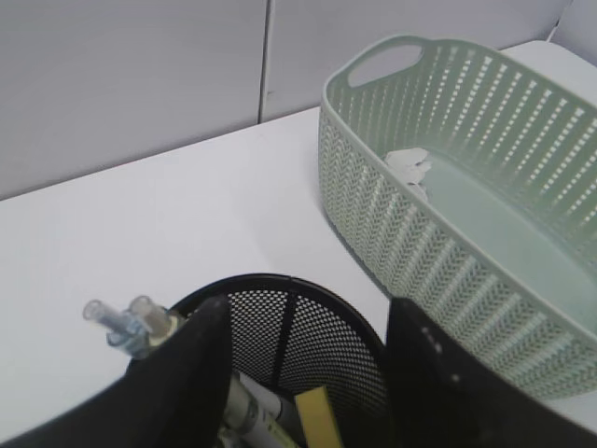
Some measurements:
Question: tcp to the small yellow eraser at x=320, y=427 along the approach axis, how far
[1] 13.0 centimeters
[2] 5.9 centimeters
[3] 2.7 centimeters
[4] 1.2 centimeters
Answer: [3] 2.7 centimeters

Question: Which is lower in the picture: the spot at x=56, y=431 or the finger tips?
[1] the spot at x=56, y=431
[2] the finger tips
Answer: [1] the spot at x=56, y=431

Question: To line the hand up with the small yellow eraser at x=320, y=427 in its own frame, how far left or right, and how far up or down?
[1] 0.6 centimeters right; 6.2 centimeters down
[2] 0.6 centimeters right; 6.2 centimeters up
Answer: [1] 0.6 centimeters right; 6.2 centimeters down

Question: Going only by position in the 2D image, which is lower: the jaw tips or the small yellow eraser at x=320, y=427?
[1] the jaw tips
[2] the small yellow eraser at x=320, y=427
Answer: [2] the small yellow eraser at x=320, y=427

